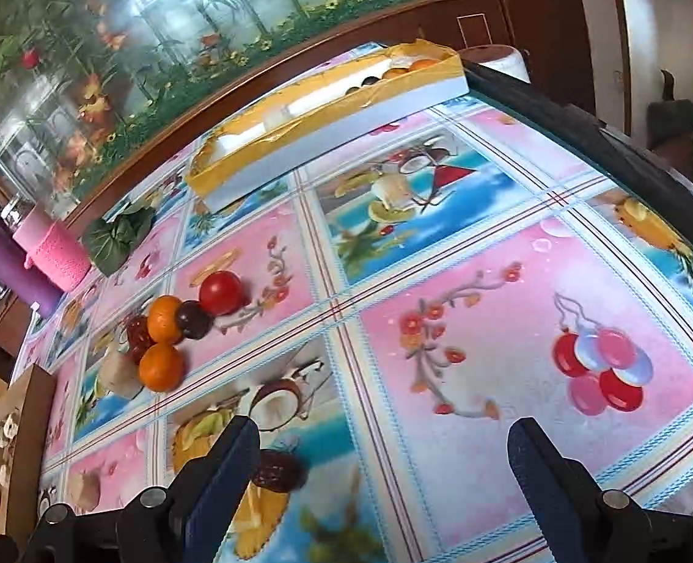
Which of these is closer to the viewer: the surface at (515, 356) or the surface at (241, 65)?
The surface at (515, 356)
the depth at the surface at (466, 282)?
About 18.4 cm
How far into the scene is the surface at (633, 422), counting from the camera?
About 10.3 cm
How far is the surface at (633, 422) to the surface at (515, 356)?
About 5.9 cm
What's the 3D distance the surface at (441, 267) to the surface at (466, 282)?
About 1.9 cm
